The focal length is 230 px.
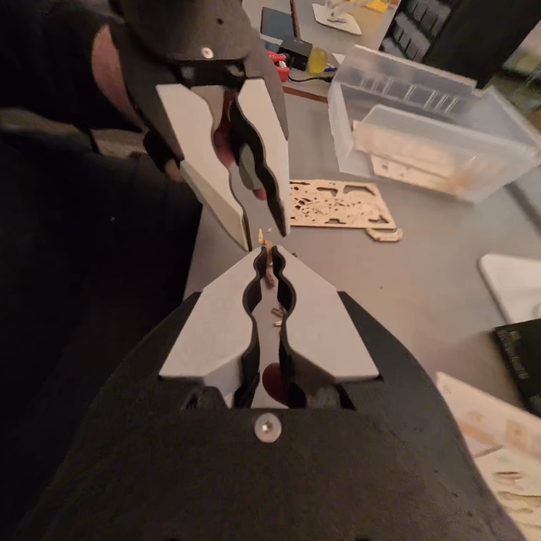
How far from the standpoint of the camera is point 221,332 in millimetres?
76

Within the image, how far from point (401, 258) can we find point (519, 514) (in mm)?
235

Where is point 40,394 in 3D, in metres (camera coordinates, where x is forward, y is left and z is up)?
(0.160, 0.162, -0.088)

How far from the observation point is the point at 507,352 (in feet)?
0.819

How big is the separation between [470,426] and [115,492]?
0.249m

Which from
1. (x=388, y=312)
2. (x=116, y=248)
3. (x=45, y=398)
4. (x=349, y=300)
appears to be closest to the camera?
(x=349, y=300)

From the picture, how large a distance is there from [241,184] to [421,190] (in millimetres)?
314

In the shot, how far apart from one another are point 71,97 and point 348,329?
27.5cm

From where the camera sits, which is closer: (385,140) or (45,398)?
(45,398)

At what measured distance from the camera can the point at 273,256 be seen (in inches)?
4.95

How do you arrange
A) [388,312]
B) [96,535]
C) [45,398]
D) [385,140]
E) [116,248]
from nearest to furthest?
[96,535] → [45,398] → [116,248] → [388,312] → [385,140]

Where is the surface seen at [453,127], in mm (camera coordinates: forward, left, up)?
(295, -237, 186)

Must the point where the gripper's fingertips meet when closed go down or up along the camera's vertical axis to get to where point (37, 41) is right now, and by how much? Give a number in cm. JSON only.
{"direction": "up", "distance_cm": 15.2}

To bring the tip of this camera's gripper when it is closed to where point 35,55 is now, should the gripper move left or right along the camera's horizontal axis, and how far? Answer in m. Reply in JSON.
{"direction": "left", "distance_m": 0.176}

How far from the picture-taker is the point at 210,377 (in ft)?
0.208

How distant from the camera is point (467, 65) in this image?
0.463 meters

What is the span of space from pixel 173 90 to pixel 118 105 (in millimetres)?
93

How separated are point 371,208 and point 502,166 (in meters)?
0.206

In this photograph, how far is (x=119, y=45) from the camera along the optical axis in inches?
4.60

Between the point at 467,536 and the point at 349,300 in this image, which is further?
the point at 349,300

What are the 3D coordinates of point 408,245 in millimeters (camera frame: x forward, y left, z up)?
(317, -192, 35)

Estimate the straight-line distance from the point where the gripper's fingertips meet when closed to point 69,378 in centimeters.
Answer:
17.8

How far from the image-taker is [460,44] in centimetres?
43.6

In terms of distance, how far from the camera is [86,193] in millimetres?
244

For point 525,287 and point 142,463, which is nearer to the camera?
point 142,463

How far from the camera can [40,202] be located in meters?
0.189

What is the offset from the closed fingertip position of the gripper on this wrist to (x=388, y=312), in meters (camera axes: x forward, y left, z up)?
(0.103, -0.132, -0.062)
